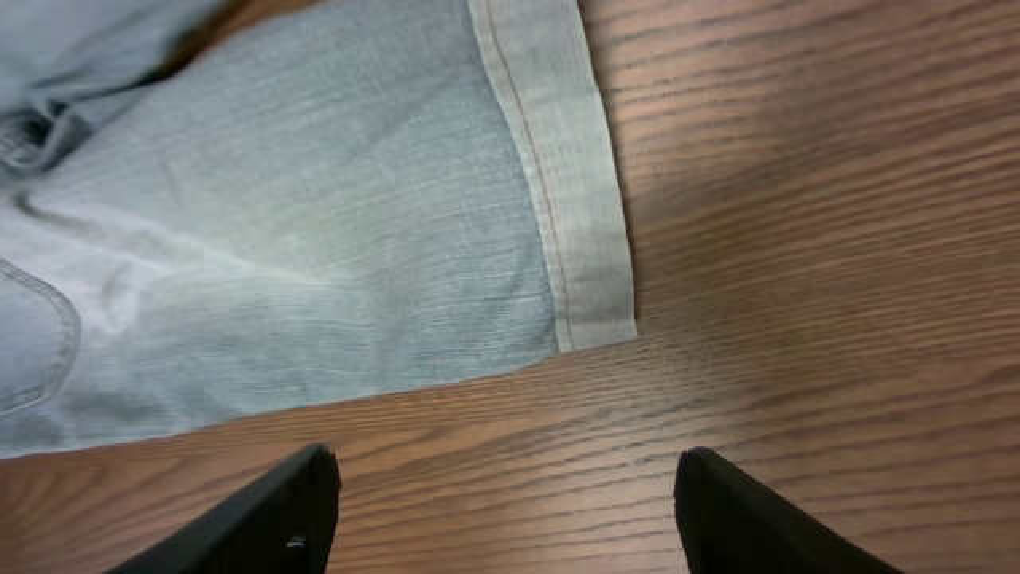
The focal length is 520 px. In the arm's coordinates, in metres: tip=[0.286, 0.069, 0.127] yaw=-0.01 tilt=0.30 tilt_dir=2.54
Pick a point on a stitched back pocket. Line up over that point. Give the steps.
Stitched back pocket: at (40, 326)
Going straight down, the gripper lands at: (587, 286)
Error right in the picture ~ -0.342 m
Error up in the picture ~ -0.050 m
Picture right, in the arm's axes = (cos(yaw), sin(yaw)) = (cos(-0.01), sin(-0.01)) = (1.000, -0.010)
Picture up, in the arm's axes = (-sin(yaw), cos(yaw)) = (0.010, 1.000)
Move = error right * picture right + error up * picture up = -0.342 * (1.000, -0.010) + (-0.050) * (0.010, 1.000) = (-0.343, -0.047) m
New position = tip + move = (0.286, 0.069) + (-0.343, -0.047) = (-0.057, 0.022) m
Length of the move = sqrt((-0.343)**2 + (-0.047)**2) = 0.346 m
Already lined up (within 0.02 m)? 0.346 >= 0.02, so no
